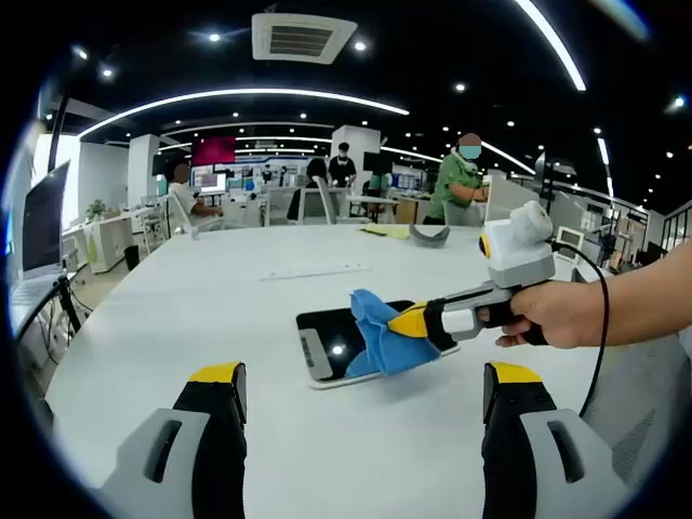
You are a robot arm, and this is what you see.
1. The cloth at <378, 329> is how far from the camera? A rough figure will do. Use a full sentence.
In this image, the depth of the cloth at <378, 329> is roughly 25 cm.
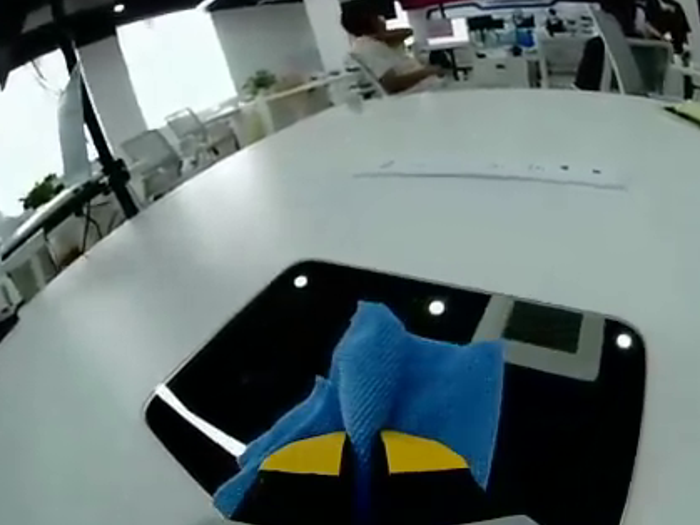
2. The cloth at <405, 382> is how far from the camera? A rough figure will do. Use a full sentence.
In this image, the depth of the cloth at <405, 382> is roughly 12 cm.
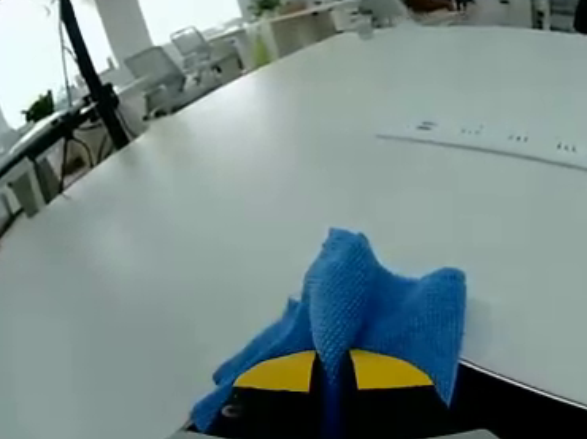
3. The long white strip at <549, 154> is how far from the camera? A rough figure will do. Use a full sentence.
In this image, the depth of the long white strip at <549, 154> is roughly 20 cm.
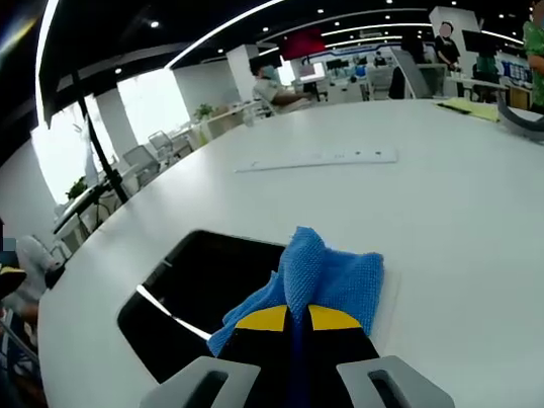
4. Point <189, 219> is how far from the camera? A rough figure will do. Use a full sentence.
In this image, the depth of point <189, 219> is roughly 32 cm.
